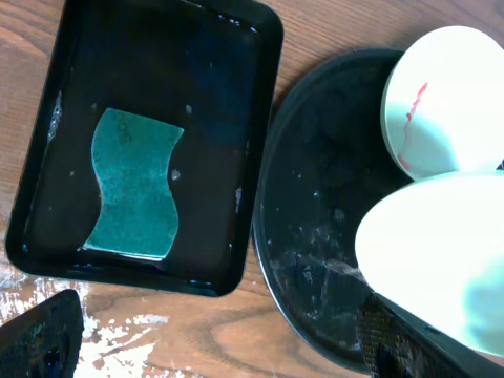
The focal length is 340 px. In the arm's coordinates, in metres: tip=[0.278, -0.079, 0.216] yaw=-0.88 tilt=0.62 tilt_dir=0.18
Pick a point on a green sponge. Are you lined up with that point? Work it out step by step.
Green sponge: at (135, 140)
Where the gripper would land, going straight down: (139, 244)
Gap right in the image ≈ -0.005 m
Gap up in the image ≈ 0.093 m
Image right, in the arm's axes = (cos(yaw), sin(yaw)) = (cos(-0.88), sin(-0.88)) = (0.637, -0.771)
Image up, in the arm's axes = (-sin(yaw), cos(yaw)) = (0.771, 0.637)
Move = gap right * image right + gap up * image up = -0.005 * (0.637, -0.771) + 0.093 * (0.771, 0.637) = (0.069, 0.063) m
New position = tip + move = (0.278, -0.079) + (0.069, 0.063) = (0.347, -0.016) m
Distance to move = sqrt(0.069^2 + 0.063^2) = 0.093 m
Lined up (within 0.02 m)? 0.093 >= 0.02, so no
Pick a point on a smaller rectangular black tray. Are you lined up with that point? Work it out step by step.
Smaller rectangular black tray: at (159, 58)
Where the gripper would land, going straight down: (139, 244)
Gap right in the image ≈ 0.014 m
Gap up in the image ≈ 0.174 m
Image right, in the arm's axes = (cos(yaw), sin(yaw)) = (cos(-0.88), sin(-0.88)) = (0.637, -0.771)
Image up, in the arm's axes = (-sin(yaw), cos(yaw)) = (0.771, 0.637)
Move = gap right * image right + gap up * image up = 0.014 * (0.637, -0.771) + 0.174 * (0.771, 0.637) = (0.143, 0.100) m
New position = tip + move = (0.278, -0.079) + (0.143, 0.100) = (0.421, 0.021) m
Distance to move = sqrt(0.143^2 + 0.100^2) = 0.174 m
Lined up (within 0.02 m)? 0.174 >= 0.02, so no
